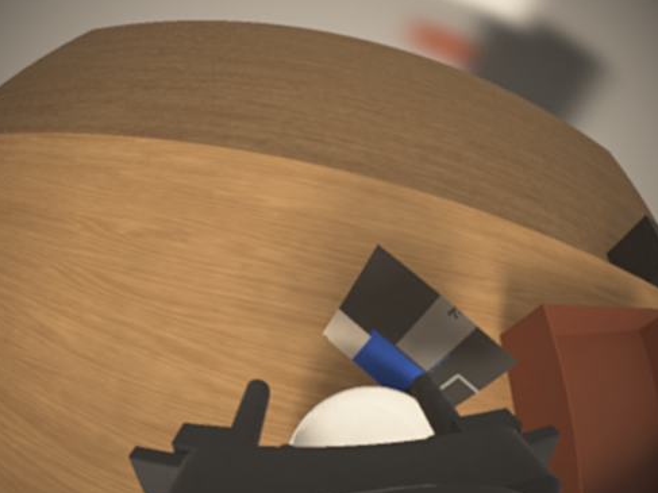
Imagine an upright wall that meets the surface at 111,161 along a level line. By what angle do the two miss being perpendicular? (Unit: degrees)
0°.
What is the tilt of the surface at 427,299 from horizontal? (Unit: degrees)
74°.
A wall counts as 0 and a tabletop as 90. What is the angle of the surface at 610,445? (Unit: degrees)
90°.
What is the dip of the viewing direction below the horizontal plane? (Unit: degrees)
50°.
